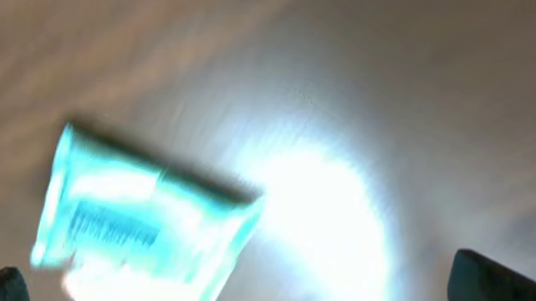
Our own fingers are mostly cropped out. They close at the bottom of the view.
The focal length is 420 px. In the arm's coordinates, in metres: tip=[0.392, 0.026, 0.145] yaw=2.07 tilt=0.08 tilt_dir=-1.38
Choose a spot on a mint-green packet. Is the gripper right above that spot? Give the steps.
Mint-green packet: at (136, 217)
Where the gripper would land: (252, 97)
Offset right in the image ≈ -0.073 m
Offset up in the image ≈ -0.079 m
Image right, in the arm's axes = (cos(yaw), sin(yaw)) = (cos(2.07), sin(2.07)) = (-0.479, 0.878)
Image up, in the arm's axes = (-sin(yaw), cos(yaw)) = (-0.878, -0.479)
Move = offset right * image right + offset up * image up = -0.073 * (-0.479, 0.878) + (-0.079) * (-0.878, -0.479) = (0.104, -0.026) m
Goal = tip + move = (0.392, 0.026) + (0.104, -0.026) = (0.496, 0.000) m
Distance to move = sqrt(0.104^2 + (-0.026)^2) = 0.107 m
Lined up (within 0.02 m)? 0.107 >= 0.02, so no
